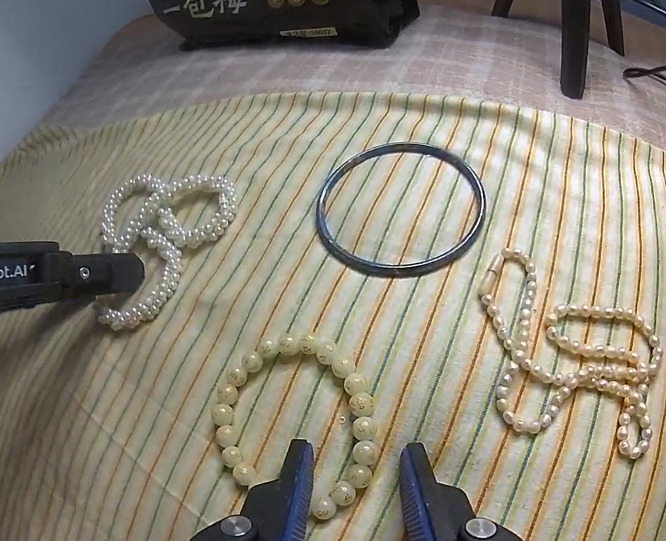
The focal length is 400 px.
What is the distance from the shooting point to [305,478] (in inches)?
3.80

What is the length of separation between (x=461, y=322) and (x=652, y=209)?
4.41 inches

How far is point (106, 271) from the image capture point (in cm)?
15.7

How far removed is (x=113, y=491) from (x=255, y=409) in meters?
0.07

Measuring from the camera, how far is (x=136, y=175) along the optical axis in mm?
226

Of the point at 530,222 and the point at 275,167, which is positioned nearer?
the point at 530,222

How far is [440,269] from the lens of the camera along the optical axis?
0.14m

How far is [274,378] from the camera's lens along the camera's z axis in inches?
5.29

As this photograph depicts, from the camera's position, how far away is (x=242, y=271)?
0.16m

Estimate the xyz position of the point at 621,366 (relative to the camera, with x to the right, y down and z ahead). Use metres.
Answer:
(0.100, 0.028, 0.108)

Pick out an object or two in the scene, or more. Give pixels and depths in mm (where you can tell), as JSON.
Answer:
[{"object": "striped cloth", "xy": [90, 449], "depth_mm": 136}, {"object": "cream bead bracelet", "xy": [296, 416]}]

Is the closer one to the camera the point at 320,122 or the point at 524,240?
the point at 524,240

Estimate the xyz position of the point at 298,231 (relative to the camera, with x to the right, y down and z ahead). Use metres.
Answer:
(-0.015, -0.017, 0.168)

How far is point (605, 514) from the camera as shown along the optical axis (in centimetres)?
8.4

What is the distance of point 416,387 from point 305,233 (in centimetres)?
7.9

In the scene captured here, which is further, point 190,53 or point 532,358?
point 190,53

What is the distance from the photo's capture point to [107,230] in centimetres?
20.4

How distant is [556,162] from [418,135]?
67 mm
